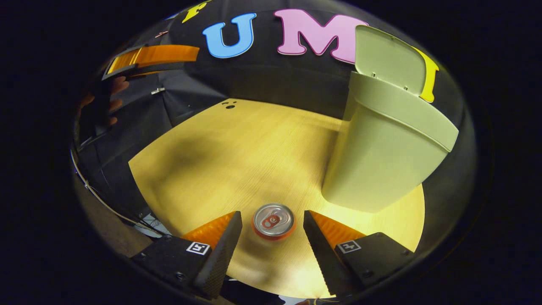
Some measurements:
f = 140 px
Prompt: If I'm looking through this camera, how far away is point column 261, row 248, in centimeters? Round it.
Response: Around 20 cm

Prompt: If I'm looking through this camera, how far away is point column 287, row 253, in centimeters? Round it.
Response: Around 19 cm

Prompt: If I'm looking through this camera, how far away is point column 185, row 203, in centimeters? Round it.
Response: Around 26 cm

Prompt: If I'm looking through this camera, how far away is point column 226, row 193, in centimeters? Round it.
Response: Around 30 cm

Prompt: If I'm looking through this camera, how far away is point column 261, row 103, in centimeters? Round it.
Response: Around 72 cm

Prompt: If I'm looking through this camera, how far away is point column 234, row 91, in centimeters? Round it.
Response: Around 72 cm

